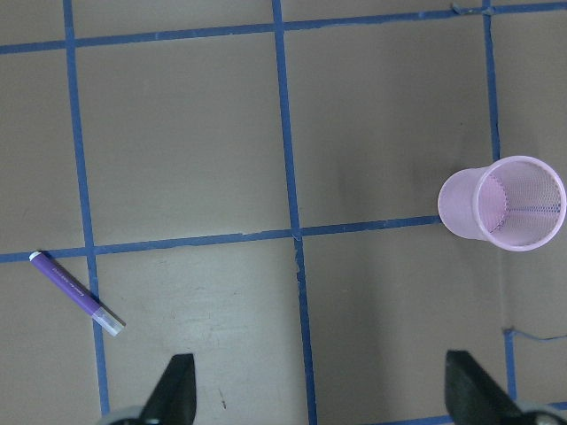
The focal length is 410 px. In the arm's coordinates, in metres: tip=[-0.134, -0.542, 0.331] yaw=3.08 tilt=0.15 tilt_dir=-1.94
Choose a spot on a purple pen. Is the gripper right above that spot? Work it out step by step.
Purple pen: pixel (44, 265)
Going straight down, the gripper lands at: (287, 270)
Offset right in the picture ≈ -0.276 m
Offset up in the picture ≈ 0.014 m
Picture right, in the arm's axes = (cos(yaw), sin(yaw)) = (cos(3.08), sin(3.08)) = (-0.998, 0.062)
Picture up, in the arm's axes = (-sin(yaw), cos(yaw)) = (-0.062, -0.998)
Move = offset right · picture right + offset up · picture up = -0.276 · (-0.998, 0.062) + 0.014 · (-0.062, -0.998) = (0.275, -0.031) m
New position = tip + move = (-0.134, -0.542) + (0.275, -0.031) = (0.141, -0.573) m
Length of the move = √(0.275² + (-0.031)²) = 0.277 m
Lined up (within 0.02 m)? 0.277 ≥ 0.02, so no
